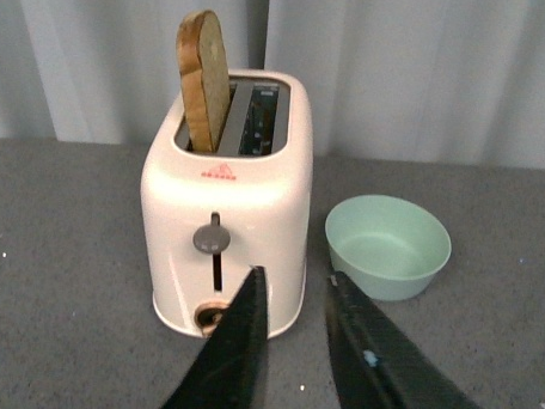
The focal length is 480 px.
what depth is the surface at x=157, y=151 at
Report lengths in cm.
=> Looking through the camera, the surface at x=157, y=151 is about 35.1cm away.
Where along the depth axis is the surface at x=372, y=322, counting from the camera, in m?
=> Seen from the camera, the surface at x=372, y=322 lies at a depth of 0.082m.
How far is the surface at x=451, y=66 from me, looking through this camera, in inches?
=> The distance from the camera to the surface at x=451, y=66 is 22.9in.
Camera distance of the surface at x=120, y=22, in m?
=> The camera sees the surface at x=120, y=22 at a depth of 0.580m.
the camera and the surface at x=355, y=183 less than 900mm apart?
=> yes
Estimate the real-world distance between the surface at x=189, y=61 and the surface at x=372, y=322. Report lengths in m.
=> The estimated distance from the surface at x=372, y=322 to the surface at x=189, y=61 is 0.305m.
